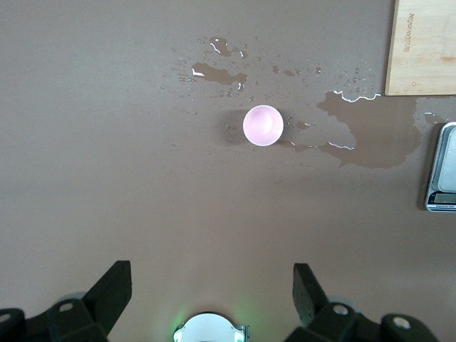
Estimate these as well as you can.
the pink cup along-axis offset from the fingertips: 41 cm
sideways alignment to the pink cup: Right 8 cm
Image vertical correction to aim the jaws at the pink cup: Up
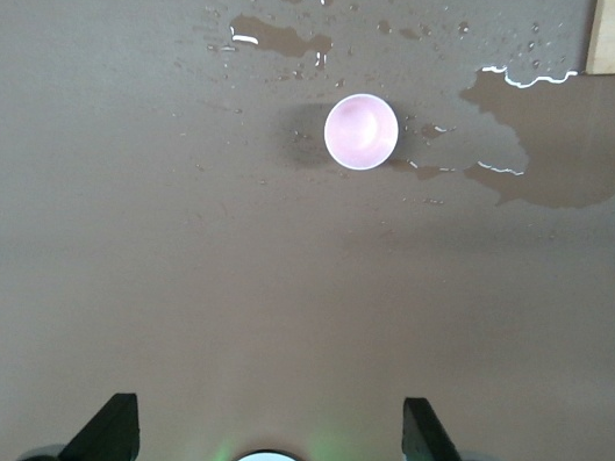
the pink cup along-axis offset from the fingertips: 35 cm
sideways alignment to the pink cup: Right 8 cm
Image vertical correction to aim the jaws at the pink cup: Up
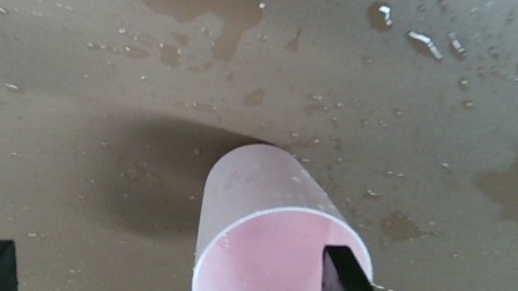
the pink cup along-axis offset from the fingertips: 5 cm
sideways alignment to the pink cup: Right 4 cm
